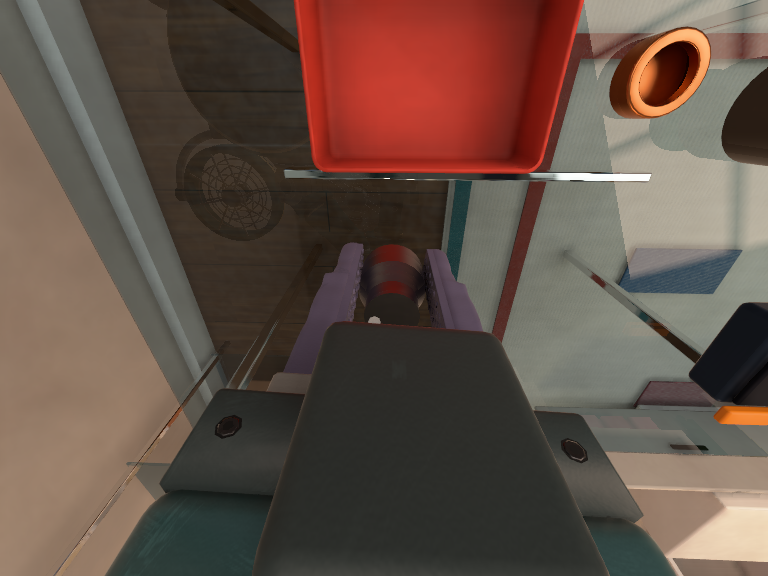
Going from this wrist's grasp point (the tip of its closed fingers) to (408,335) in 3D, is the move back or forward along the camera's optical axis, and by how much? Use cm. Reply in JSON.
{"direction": "back", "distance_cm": 11.9}

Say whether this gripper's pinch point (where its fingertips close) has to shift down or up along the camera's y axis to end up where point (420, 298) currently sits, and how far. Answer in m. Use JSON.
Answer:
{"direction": "down", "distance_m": 0.022}

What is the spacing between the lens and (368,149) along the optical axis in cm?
24.4

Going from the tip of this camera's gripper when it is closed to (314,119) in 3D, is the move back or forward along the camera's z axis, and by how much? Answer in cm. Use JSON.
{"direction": "forward", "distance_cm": 2.8}

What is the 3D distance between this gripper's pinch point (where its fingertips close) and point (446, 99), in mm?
149

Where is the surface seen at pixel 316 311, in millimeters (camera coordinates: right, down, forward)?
(-25, 9, 105)

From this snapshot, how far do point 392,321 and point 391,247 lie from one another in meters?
0.04

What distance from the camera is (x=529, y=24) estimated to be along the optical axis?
20.1cm

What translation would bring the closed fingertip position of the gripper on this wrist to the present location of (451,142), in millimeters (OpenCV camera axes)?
(51, -104, 72)

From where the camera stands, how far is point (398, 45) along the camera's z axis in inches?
8.23

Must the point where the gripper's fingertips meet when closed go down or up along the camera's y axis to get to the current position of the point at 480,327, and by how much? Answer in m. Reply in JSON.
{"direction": "down", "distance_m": 0.031}

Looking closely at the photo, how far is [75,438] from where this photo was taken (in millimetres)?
801

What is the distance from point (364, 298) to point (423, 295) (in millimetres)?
31

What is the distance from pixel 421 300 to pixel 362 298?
0.03 m

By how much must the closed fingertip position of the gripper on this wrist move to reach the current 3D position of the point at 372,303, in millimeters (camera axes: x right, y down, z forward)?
(-11, 24, -37)

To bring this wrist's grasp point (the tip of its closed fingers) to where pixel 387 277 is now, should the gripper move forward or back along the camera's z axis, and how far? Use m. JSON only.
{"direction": "back", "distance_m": 0.029}

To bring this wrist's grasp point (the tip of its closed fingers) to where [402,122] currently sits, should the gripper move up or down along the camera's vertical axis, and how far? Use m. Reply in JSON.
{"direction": "up", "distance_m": 0.118}

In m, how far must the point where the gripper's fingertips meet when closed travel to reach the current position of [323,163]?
0.10

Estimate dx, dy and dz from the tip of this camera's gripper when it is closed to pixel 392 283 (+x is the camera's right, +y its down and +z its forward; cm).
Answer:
(-0.2, 1.5, -3.3)

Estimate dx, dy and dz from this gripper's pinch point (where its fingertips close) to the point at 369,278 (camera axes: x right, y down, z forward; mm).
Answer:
(-13, 12, -24)
